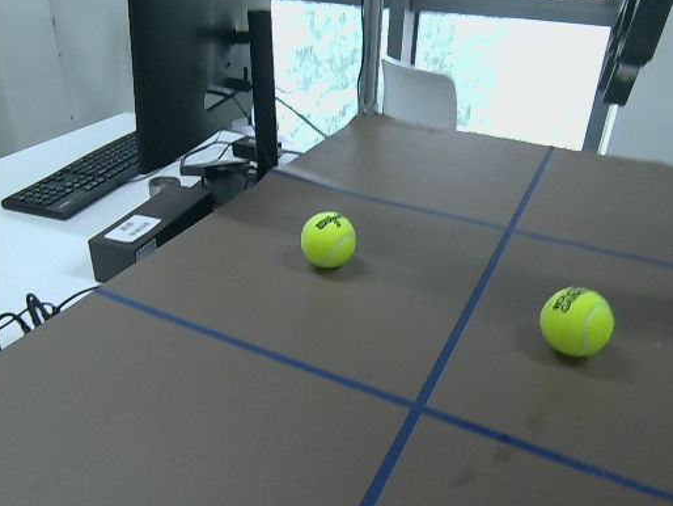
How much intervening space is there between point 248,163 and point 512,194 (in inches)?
19.63

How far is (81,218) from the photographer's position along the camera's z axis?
1064 mm

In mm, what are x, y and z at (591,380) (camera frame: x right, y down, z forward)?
(249, 125, 599)

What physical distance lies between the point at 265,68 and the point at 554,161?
544mm

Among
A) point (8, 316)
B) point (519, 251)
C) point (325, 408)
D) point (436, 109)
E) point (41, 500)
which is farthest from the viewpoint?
point (436, 109)

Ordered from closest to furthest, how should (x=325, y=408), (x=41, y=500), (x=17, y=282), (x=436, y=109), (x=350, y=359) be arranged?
1. (x=41, y=500)
2. (x=325, y=408)
3. (x=350, y=359)
4. (x=17, y=282)
5. (x=436, y=109)

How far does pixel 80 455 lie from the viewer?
19.26 inches

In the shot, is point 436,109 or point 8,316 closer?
point 8,316

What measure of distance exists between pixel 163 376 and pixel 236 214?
35.4 cm

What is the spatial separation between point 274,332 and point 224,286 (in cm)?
10.9

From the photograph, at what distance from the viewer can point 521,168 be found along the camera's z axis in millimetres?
1079

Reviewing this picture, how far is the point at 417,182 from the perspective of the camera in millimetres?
1010

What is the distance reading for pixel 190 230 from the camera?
832 millimetres

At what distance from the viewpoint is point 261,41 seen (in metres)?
1.027

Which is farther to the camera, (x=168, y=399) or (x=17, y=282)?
(x=17, y=282)

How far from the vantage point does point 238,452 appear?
50.0 cm

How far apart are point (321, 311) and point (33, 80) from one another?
1.811 meters

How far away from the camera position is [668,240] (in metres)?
0.864

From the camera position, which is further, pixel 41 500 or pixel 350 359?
pixel 350 359

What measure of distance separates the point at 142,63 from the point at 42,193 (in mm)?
426

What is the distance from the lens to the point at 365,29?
1.242 m

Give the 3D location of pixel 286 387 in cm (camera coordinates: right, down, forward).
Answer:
(-4.8, 12.7, 57.0)

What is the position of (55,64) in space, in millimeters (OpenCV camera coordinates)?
(-918, -614, 1980)
